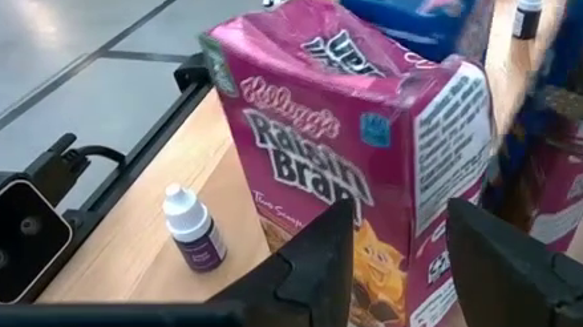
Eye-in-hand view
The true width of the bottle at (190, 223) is 0.018 m.
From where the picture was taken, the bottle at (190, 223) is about 0.184 m away.
